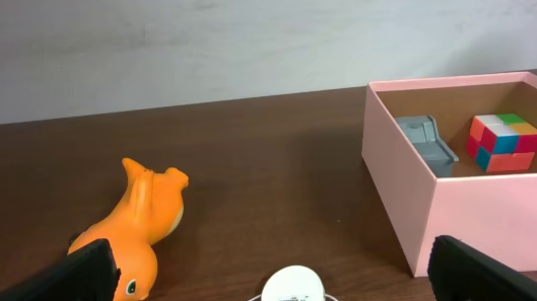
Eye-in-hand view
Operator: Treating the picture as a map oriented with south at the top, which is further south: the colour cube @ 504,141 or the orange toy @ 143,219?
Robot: the colour cube
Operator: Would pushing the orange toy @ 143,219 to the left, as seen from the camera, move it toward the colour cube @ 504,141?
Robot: no
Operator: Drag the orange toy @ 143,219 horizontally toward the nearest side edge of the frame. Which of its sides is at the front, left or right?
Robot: left
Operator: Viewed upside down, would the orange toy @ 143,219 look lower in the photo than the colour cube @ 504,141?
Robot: no
